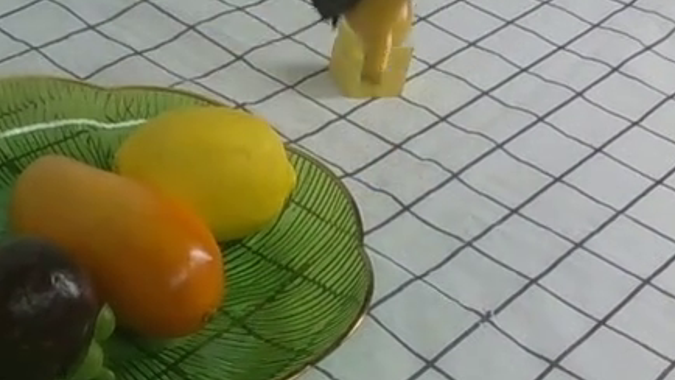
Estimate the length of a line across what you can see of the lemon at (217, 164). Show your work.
Physical span ≈ 7.7 cm
Edges: (153, 120), (282, 209)
Span in pixels = sqrt((282 - 153)^2 + (209 - 120)^2) = 157 px
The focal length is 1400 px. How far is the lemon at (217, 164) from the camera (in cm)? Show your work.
Distance = focal length * physical span / span in pixels = 1400 * 7.7 / 157 = 68.7 cm
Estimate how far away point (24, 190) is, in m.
0.651
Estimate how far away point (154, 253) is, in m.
0.611
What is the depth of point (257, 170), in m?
0.671
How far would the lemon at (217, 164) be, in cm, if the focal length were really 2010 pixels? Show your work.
Distance = focal length * physical span / span in pixels = 2010 * 7.7 / 157 = 98.6 cm
